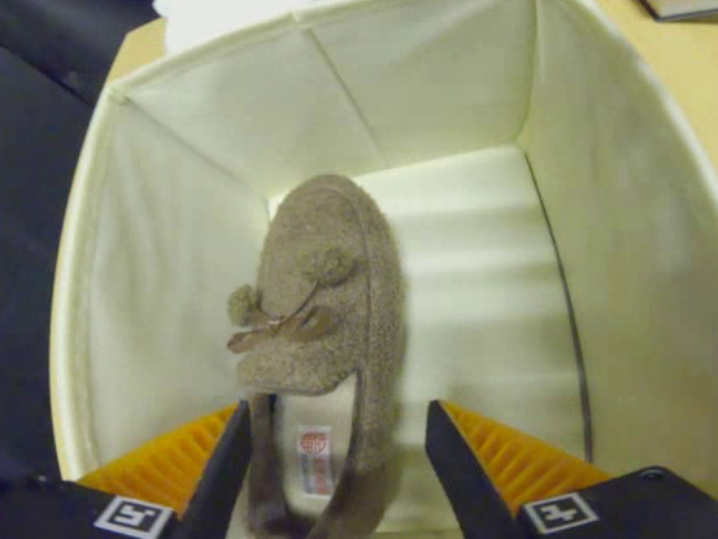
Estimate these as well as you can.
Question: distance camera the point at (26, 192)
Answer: 62.0 cm

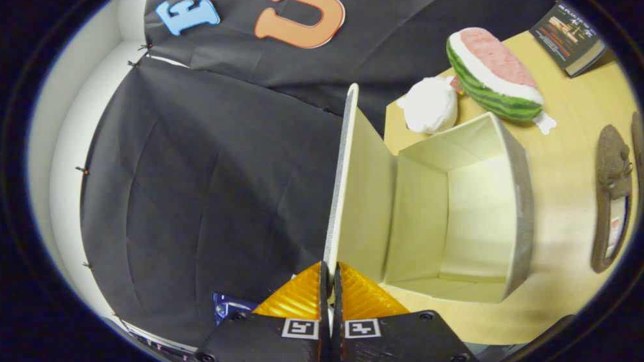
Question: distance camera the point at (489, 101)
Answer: 26.1 cm

